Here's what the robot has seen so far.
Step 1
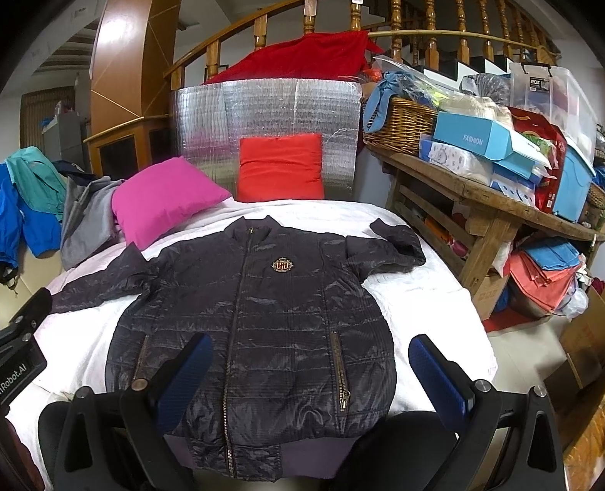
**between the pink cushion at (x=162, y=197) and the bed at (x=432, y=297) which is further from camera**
The pink cushion sits farther back.

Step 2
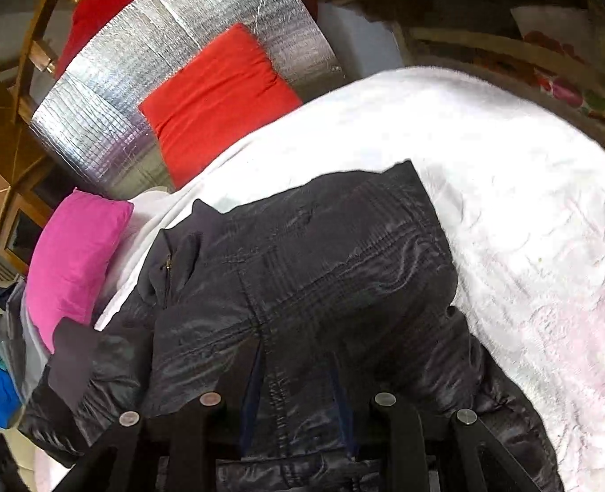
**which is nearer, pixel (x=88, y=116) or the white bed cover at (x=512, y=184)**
The white bed cover at (x=512, y=184) is closest.

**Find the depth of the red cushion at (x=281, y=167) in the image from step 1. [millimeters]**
It's about 1081 millimeters away.

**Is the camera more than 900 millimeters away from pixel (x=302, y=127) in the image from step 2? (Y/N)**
N

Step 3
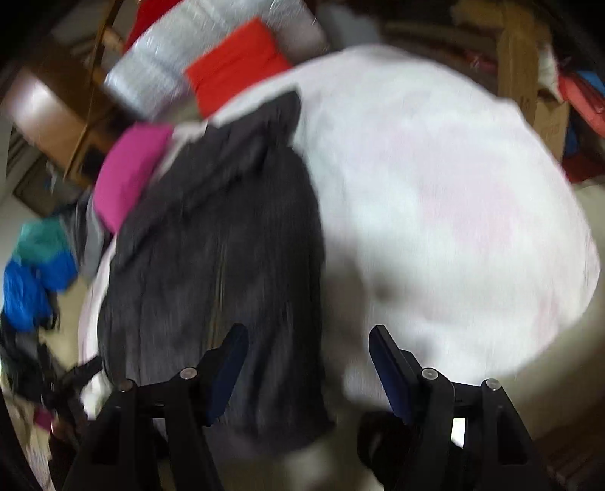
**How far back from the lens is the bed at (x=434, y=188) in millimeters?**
That's 175 millimeters.

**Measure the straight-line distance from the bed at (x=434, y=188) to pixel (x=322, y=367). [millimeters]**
Best guess: 174 millimeters.

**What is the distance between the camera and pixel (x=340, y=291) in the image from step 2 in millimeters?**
Roughly 168 millimeters from the viewpoint.

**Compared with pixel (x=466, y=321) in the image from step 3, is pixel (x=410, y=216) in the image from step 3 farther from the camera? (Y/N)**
Y

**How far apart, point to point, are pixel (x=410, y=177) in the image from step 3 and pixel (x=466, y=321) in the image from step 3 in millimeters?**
Somewhere around 137 millimeters.

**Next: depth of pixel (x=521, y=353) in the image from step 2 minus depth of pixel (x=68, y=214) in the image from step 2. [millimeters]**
Depth difference is -343 millimeters.

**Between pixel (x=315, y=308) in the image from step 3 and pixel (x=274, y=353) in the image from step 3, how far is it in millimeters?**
Roughly 45 millimeters in a straight line.

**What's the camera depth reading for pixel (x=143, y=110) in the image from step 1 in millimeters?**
Close to 829 millimeters.

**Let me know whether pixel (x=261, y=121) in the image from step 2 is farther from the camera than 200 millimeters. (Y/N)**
Y

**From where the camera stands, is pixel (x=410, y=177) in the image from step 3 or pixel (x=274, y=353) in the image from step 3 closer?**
Pixel (x=274, y=353) in the image from step 3 is nearer the lens.

